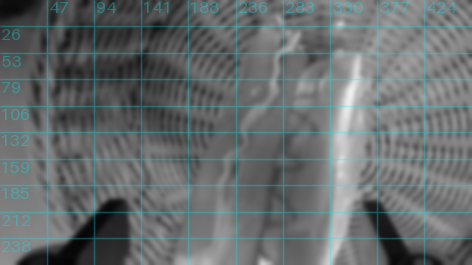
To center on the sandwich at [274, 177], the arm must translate right.
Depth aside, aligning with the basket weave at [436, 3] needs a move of 93 mm to the right and 84 mm up.
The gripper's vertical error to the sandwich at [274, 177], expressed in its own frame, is 26 mm up.
